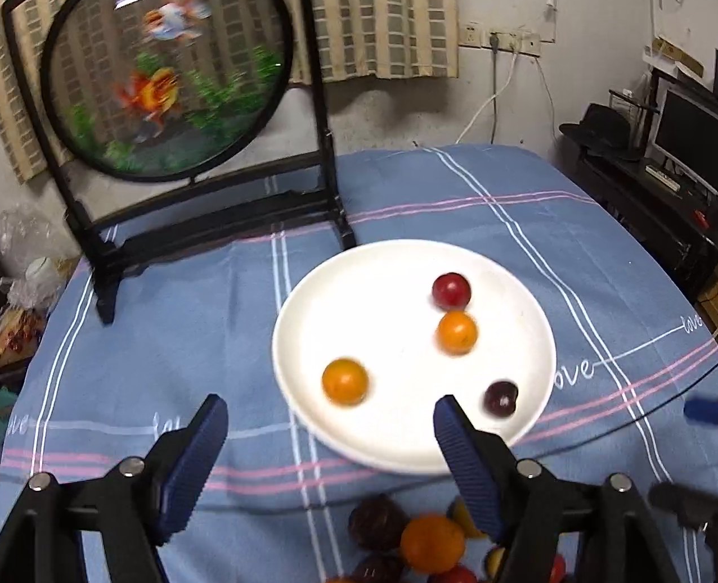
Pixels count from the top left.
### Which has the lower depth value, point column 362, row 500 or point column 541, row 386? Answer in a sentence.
Pretty sure it's point column 362, row 500.

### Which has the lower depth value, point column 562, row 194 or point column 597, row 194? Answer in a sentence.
Pretty sure it's point column 562, row 194.

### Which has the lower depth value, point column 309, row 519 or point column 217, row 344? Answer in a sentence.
Pretty sure it's point column 309, row 519.

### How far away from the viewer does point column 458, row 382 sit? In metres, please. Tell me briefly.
0.287 m or so.

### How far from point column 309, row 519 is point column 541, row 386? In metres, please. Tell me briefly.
Best guess: 0.212 m.

